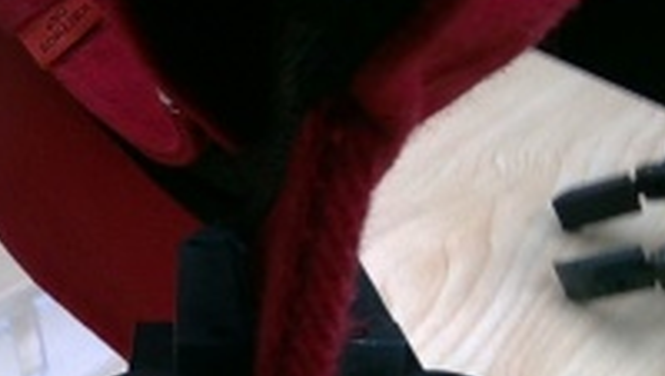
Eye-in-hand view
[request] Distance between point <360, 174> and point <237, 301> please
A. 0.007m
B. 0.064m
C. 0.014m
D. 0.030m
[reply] D. 0.030m
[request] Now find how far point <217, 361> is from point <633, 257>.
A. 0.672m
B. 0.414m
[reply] B. 0.414m
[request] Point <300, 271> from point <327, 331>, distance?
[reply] 0.007m
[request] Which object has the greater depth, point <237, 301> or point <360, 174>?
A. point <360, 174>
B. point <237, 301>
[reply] B. point <237, 301>
